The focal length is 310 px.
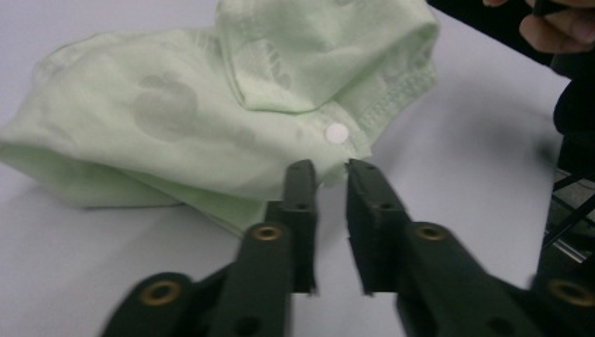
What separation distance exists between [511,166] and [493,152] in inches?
0.65

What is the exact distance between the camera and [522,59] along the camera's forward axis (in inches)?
14.41

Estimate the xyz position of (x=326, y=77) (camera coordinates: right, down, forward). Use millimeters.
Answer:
(11, -35, 118)

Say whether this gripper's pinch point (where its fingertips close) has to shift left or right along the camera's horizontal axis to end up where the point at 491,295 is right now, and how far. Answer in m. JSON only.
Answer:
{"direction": "right", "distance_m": 0.023}

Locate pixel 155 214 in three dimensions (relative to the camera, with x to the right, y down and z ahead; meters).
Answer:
(-0.068, 0.022, 0.144)

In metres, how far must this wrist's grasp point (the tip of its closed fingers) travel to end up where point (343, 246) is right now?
0.058

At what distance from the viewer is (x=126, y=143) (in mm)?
96

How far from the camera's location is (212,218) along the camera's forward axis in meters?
0.143

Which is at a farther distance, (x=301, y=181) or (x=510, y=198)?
(x=510, y=198)

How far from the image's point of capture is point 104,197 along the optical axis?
129mm

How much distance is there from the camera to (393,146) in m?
0.215

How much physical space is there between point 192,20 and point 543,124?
32.9 centimetres

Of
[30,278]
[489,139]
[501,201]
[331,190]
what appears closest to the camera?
[30,278]

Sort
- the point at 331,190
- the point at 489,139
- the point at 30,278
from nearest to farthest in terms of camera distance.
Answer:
the point at 30,278
the point at 331,190
the point at 489,139

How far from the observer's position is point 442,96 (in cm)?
27.1

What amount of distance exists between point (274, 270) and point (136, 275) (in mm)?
96

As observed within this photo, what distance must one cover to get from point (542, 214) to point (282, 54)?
0.211 metres

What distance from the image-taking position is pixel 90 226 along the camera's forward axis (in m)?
0.134

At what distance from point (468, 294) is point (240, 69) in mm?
100

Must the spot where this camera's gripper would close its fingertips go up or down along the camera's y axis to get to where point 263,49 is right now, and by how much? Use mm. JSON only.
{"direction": "up", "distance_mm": 54}

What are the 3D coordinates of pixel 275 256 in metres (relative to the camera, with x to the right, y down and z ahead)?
(-0.005, 0.018, 0.062)

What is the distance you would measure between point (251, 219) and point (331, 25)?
0.087 m

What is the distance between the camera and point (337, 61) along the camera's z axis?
11.7cm

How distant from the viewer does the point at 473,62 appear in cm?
32.8

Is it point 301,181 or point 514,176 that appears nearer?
point 301,181

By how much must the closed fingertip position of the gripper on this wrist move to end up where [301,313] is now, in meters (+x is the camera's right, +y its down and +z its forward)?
(-0.008, 0.057, 0.021)

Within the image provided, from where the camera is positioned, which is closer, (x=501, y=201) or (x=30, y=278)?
(x=30, y=278)
